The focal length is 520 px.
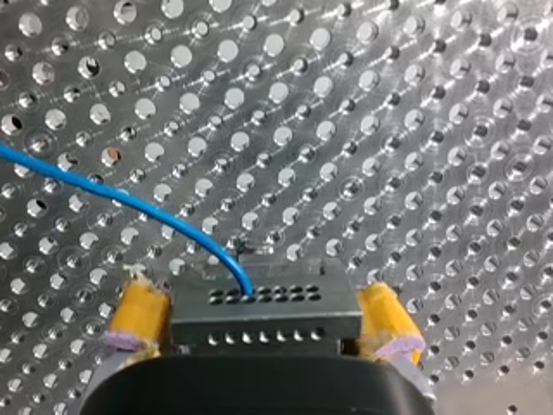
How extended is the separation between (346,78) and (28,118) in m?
0.143

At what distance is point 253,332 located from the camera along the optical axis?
0.391 ft

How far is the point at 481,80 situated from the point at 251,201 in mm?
117

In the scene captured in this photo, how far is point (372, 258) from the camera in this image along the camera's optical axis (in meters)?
0.267

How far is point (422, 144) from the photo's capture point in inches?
9.76

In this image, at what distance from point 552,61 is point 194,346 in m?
0.208

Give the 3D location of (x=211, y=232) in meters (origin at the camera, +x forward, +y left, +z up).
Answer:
(0.256, 0.032, -0.012)

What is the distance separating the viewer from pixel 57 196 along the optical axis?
0.243m

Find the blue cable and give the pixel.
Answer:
[73,182]

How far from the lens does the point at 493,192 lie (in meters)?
0.262

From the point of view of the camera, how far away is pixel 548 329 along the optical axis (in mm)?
292

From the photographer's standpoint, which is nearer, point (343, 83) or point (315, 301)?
point (315, 301)

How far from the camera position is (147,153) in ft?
0.783

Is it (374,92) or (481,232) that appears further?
(481,232)

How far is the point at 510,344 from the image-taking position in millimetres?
294

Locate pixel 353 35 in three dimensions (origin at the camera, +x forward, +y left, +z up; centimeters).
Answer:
(22.8, -3.3, 7.4)

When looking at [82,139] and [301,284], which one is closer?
[301,284]

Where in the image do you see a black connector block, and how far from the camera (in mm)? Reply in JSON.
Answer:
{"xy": [265, 315], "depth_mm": 119}

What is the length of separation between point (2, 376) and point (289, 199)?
0.184 meters
